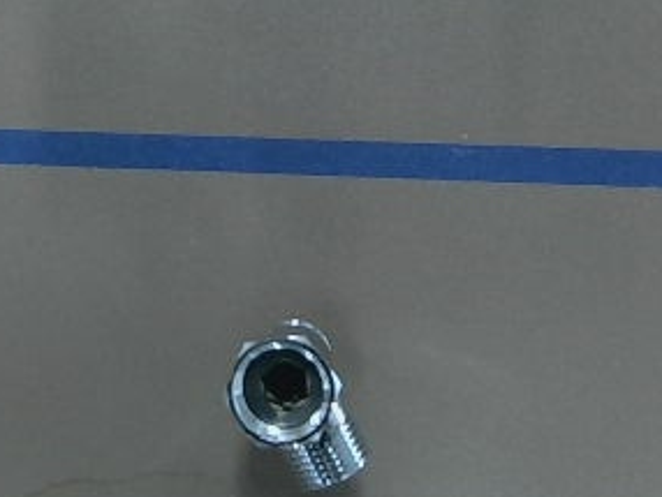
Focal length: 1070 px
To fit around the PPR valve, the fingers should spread 24 millimetres.
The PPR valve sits 258 millimetres from the camera.
